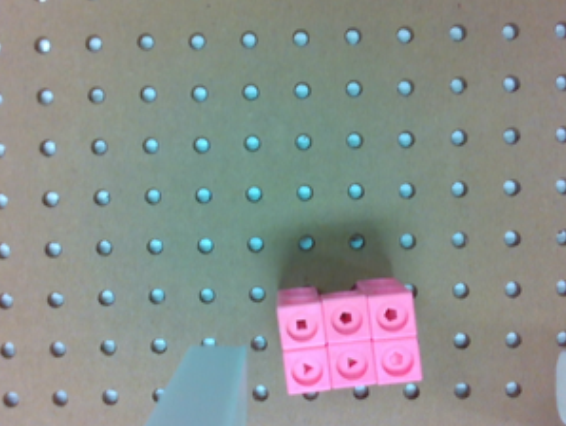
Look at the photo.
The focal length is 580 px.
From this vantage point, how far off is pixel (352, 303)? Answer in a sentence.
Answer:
Looking through the camera, pixel (352, 303) is about 25.3 cm away.
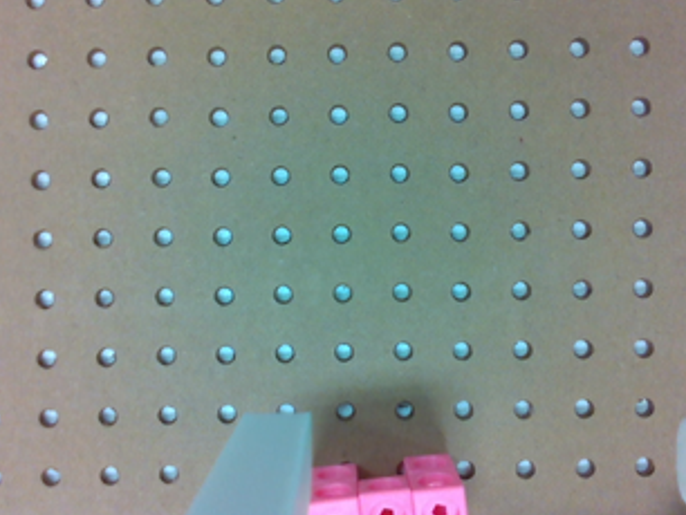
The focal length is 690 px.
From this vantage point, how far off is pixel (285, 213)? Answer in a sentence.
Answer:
Looking through the camera, pixel (285, 213) is about 29.2 cm away.
